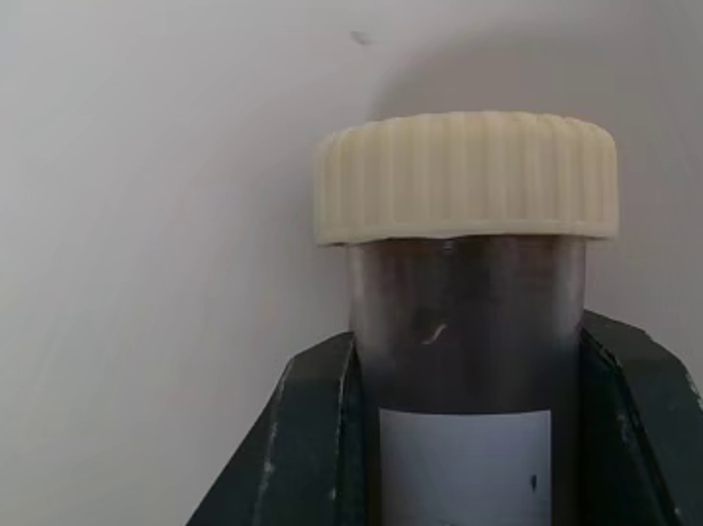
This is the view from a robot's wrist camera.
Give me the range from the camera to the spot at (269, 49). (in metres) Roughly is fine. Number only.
0.10
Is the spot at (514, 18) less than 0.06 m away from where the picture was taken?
no
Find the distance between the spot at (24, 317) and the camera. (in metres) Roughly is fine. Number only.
0.11
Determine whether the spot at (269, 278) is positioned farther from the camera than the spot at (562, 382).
yes
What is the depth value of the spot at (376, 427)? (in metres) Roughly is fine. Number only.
0.08
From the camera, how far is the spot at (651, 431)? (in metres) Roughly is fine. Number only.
0.07
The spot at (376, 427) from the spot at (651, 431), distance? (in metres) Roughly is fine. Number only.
0.03
